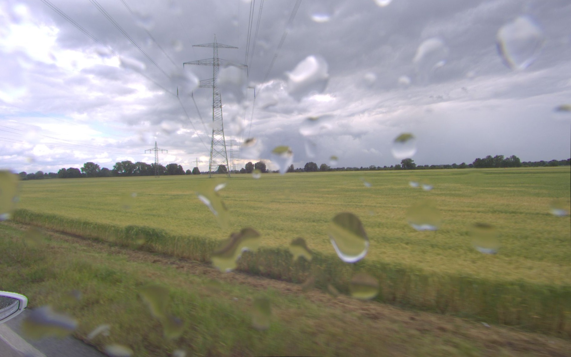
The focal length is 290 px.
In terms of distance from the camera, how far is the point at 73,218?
1259 cm

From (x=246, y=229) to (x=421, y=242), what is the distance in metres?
5.64

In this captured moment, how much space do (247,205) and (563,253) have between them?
15.4 m

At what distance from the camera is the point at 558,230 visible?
9649mm

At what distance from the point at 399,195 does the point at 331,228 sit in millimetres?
18894

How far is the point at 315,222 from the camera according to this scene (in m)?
11.8

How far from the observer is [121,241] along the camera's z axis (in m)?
10.3

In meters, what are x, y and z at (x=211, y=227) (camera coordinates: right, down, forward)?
(-2.66, 1.49, 10.38)

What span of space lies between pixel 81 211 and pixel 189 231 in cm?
927

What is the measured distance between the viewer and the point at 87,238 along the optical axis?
11.1 meters

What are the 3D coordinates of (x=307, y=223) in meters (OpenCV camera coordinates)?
(0.85, 1.46, 11.25)

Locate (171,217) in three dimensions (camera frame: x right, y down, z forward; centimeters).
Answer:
(-533, 149, 1358)

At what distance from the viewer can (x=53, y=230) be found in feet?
42.0

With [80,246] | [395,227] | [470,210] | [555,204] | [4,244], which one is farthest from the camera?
[555,204]

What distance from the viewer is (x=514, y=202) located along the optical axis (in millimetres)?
19128

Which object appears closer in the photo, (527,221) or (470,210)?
(527,221)

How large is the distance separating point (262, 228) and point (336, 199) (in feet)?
44.6

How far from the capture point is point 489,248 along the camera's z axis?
7.39 meters

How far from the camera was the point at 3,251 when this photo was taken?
21.3 feet

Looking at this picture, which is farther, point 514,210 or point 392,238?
point 514,210

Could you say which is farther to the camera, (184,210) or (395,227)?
(184,210)

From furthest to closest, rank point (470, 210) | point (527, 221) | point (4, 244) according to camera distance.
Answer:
point (470, 210) → point (527, 221) → point (4, 244)

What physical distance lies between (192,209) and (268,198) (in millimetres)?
9277
